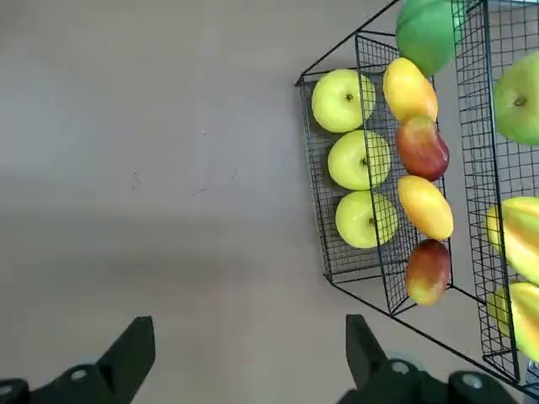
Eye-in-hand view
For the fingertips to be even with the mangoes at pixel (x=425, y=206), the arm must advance 31.3 centimetres.
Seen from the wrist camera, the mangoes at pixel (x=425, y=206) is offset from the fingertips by 22.9 centimetres right.
